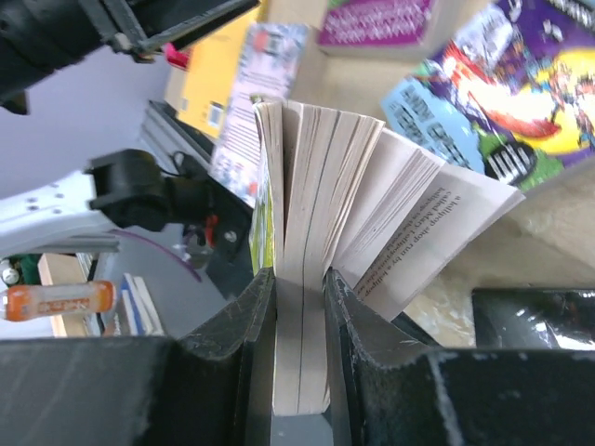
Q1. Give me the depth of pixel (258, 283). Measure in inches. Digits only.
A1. 4.7

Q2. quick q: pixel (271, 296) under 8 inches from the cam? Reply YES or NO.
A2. YES.

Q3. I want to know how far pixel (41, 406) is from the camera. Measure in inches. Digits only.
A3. 1.2

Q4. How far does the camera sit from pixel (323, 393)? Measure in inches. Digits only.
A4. 6.0

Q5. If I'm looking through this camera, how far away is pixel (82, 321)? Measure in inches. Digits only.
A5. 35.7

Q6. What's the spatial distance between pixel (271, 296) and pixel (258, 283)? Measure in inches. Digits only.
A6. 0.3

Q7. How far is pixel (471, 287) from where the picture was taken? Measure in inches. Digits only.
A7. 10.8

